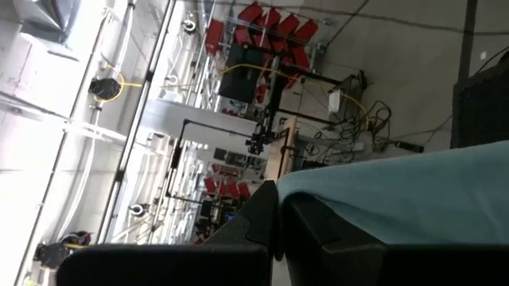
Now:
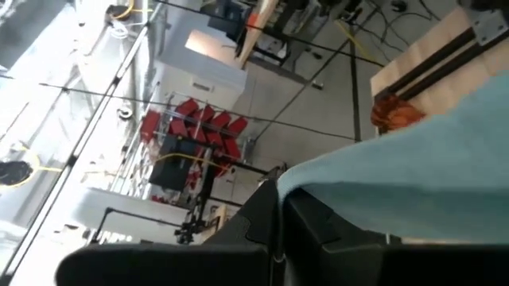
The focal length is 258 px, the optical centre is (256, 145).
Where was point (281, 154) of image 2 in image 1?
[357, 61]
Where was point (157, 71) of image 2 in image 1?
out of view
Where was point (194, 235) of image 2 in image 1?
[264, 145]
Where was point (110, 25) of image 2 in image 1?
out of view
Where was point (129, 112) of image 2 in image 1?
[192, 25]
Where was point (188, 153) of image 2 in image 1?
[255, 64]
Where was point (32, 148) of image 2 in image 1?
[116, 65]
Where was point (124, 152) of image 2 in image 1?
[193, 67]
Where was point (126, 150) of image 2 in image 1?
[194, 65]
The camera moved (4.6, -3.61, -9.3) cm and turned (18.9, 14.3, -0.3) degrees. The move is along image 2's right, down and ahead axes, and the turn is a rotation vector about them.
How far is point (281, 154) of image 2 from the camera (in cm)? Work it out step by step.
Same point in image 1: (357, 61)
Lens distortion: small
With the camera's turn undone = (357, 61) rotated by (-18.9, -14.3, 0.3) degrees = (285, 152)
Parallax in x = 285 − 281 = 4 px, too small to triangulate
Depth ≈ 353.0 cm
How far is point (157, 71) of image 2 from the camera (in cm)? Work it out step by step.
Same point in image 1: out of view, so can't triangulate
Depth ≈ 434.4 cm
